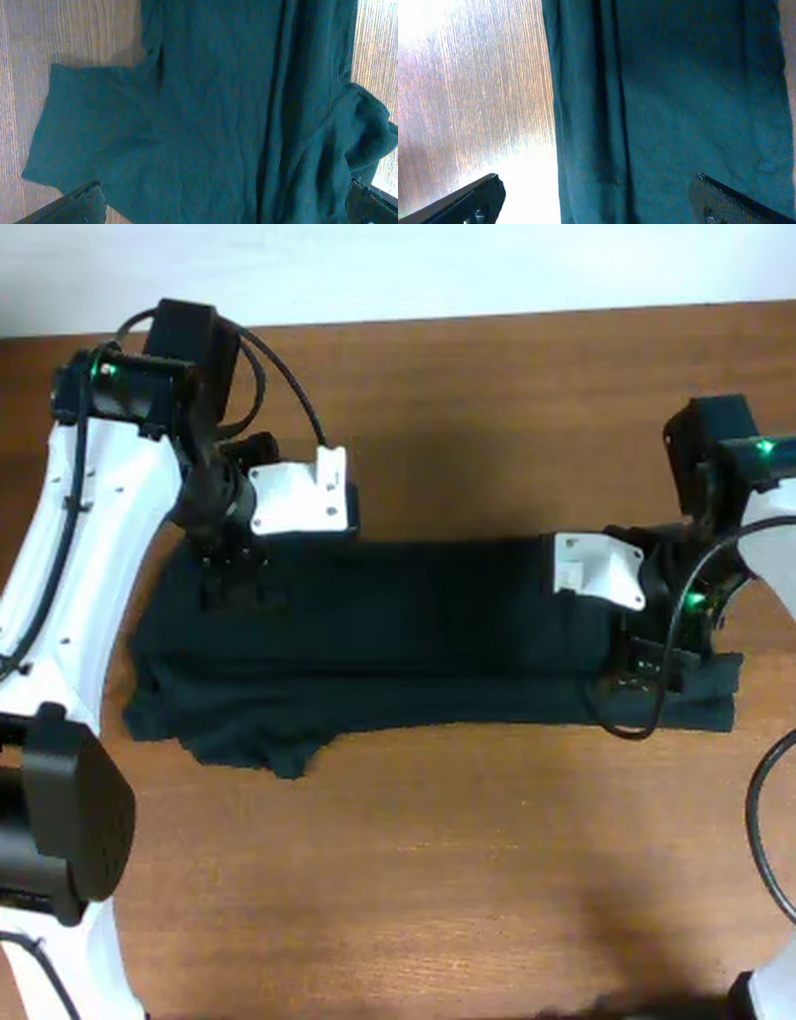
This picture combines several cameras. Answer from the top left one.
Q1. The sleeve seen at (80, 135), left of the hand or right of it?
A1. left

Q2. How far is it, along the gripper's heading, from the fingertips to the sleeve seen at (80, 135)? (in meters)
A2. 0.143

